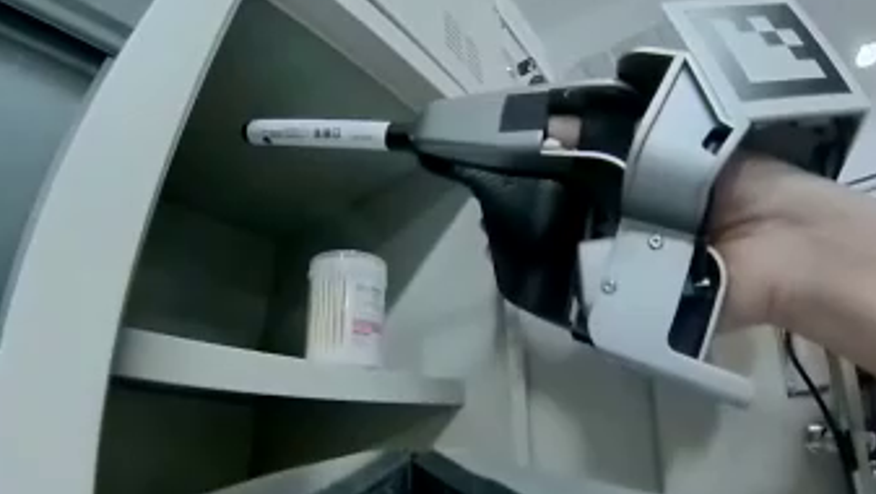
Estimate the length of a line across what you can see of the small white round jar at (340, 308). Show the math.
Physical size: about 5.2 cm
Edge pixels: (308, 308), (386, 308)
Apparent size = 386 - 308 = 78 px
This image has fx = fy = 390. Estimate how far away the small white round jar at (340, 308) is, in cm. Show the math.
Distance from the camera = focal length * physical size / apparent size = 390 * 5.2 / 78 = 26.0 cm
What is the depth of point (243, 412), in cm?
50.8
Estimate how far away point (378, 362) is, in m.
0.256
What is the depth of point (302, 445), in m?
0.432
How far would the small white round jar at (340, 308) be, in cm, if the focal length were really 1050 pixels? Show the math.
Distance from the camera = focal length * physical size / apparent size = 1050 * 5.2 / 78 = 70.0 cm
